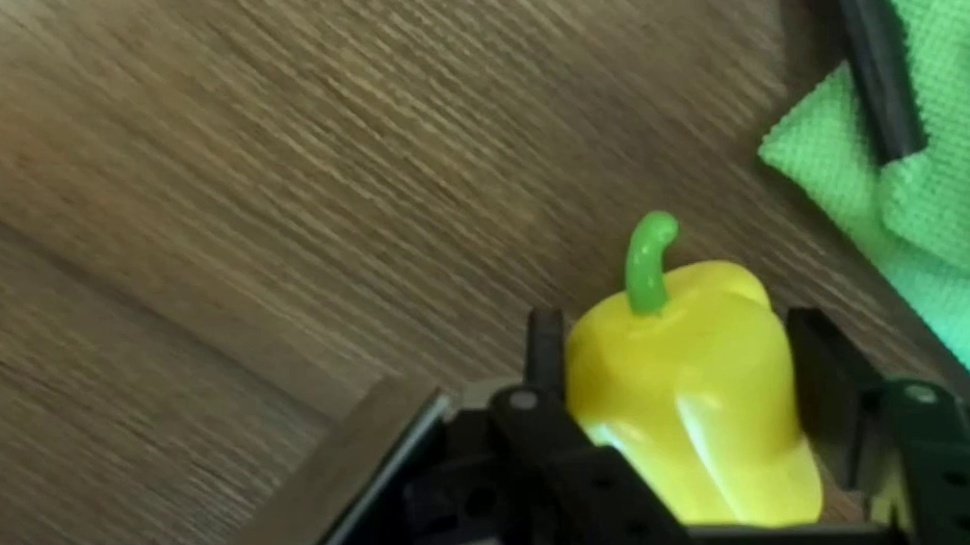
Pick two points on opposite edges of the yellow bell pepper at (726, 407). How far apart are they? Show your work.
True span: about 6.0 cm
Opposite edges: (606, 297), (822, 494)
Span in pixels = sqrt((822 - 606)^2 + (494 - 297)^2) = 292 px
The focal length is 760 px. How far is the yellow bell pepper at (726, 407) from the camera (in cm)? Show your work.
Distance = focal length * true span / span in pixels = 760 * 6.0 / 292 = 15.6 cm
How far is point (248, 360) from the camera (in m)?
0.19
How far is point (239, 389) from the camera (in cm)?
19.1
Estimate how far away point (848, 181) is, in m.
0.15
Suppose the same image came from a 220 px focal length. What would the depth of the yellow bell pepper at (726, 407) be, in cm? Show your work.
Distance = focal length * true span / span in pixels = 220 * 6.0 / 292 = 4.5 cm
